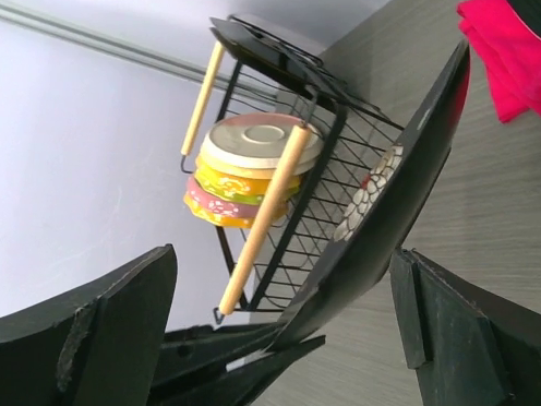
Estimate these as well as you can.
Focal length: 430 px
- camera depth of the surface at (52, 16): 33.4 inches.
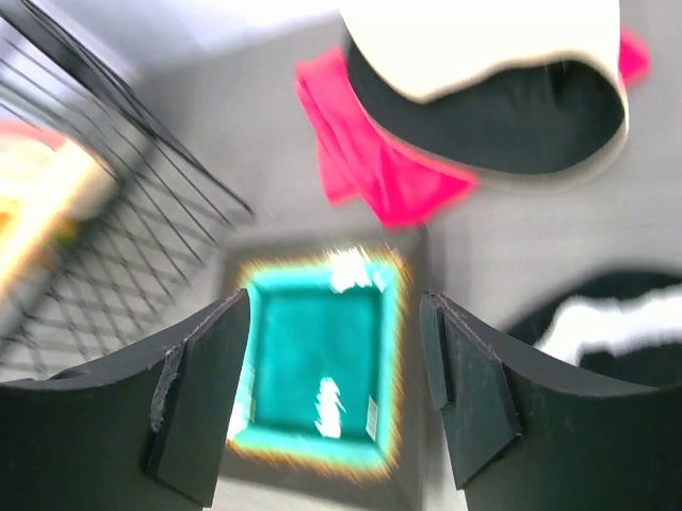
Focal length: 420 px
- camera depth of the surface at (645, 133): 12.4 inches.
